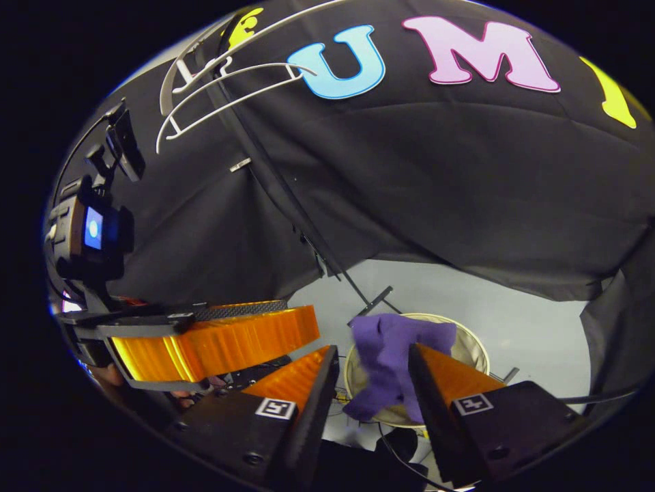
> From this vantage point, how far off is the grey floor at (531,321)? Reply in plain English.
It's 471 mm away.
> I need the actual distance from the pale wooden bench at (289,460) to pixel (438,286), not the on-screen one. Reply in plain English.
I can't spot any pale wooden bench.
> From this vantage point, how far off is pixel (556,248)? Reply in plain English.
It's 427 mm away.
